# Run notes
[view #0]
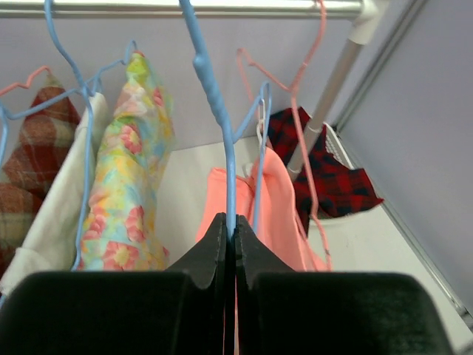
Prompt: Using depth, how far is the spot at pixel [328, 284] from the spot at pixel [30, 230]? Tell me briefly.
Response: Estimated: 14 inches.

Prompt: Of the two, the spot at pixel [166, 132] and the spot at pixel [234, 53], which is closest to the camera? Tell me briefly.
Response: The spot at pixel [166, 132].

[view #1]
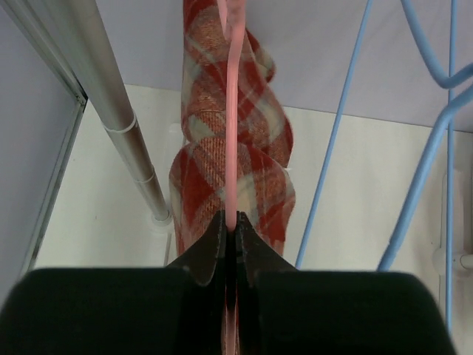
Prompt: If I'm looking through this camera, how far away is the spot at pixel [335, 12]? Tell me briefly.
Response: Looks like 15 inches.

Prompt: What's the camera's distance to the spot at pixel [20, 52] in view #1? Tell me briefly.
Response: That's 17 inches.

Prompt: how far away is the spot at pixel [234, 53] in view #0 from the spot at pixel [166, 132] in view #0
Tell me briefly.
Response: Looks like 10 inches.

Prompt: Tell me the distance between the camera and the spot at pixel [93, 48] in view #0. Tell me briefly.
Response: Roughly 20 inches.

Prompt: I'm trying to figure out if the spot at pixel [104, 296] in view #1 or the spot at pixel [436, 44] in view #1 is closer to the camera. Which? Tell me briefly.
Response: The spot at pixel [104, 296] in view #1 is closer.

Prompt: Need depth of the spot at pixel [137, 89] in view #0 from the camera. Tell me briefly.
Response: I'd estimate 17 inches.

